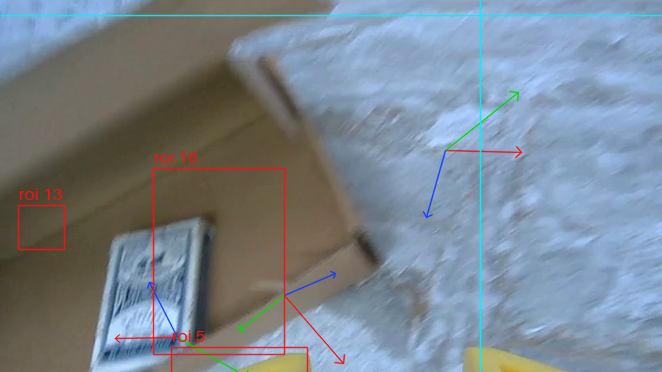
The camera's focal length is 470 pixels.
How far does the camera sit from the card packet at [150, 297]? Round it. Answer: 11 in
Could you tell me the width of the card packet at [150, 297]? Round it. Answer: 3 in
